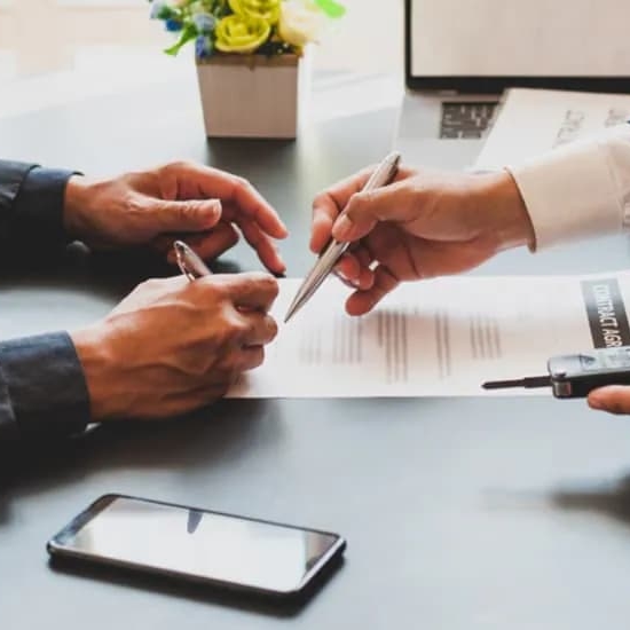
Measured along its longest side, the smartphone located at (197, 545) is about 0.14 m.
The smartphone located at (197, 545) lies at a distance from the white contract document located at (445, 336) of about 0.29 m.
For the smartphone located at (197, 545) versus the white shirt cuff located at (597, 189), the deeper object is the white shirt cuff.
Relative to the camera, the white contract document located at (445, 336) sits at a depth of 1.45 m.
